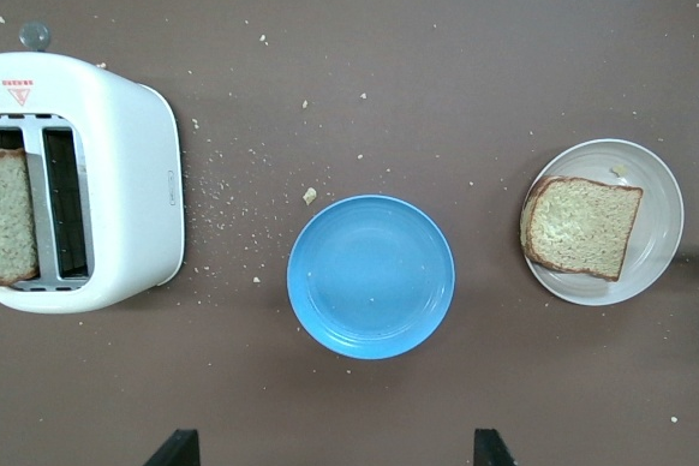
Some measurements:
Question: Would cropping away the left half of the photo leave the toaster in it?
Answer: no

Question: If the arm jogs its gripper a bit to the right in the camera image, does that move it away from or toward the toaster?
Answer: away from

